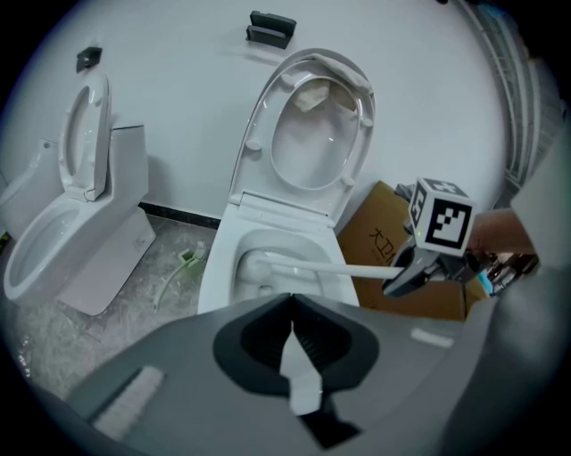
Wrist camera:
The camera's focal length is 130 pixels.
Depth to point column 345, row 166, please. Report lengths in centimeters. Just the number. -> 38
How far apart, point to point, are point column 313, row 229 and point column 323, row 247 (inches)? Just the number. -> 3
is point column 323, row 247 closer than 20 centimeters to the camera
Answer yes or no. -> no
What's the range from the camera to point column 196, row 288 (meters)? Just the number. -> 0.53
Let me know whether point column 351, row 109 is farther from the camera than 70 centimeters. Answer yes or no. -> no
